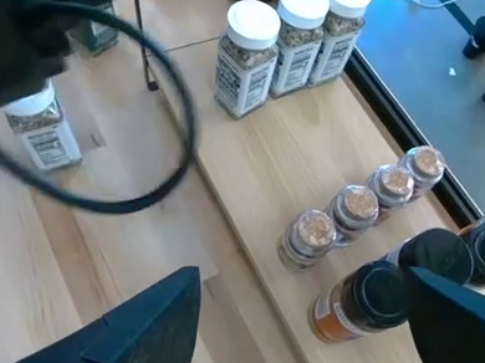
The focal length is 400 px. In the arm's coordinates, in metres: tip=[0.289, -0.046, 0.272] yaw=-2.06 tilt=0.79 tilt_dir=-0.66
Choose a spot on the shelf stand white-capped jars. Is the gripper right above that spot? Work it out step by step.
Shelf stand white-capped jars: pixel (284, 34)
Where the gripper would land: (226, 360)
Gap right in the image ≈ 0.032 m
Gap up in the image ≈ 0.273 m
Image right, in the arm's axes = (cos(yaw), sin(yaw)) = (cos(-2.06), sin(-2.06)) = (-0.470, -0.883)
Image up, in the arm's axes = (-sin(yaw), cos(yaw)) = (0.883, -0.470)
Move = gap right · image right + gap up · image up = 0.032 · (-0.470, -0.883) + 0.273 · (0.883, -0.470) = (0.226, -0.157) m
New position = tip + move = (0.289, -0.046) + (0.226, -0.157) = (0.515, -0.203) m
Length of the move = √(0.226² + (-0.157)²) = 0.275 m
Lined up (within 0.02 m)? 0.275 ≥ 0.02, so no
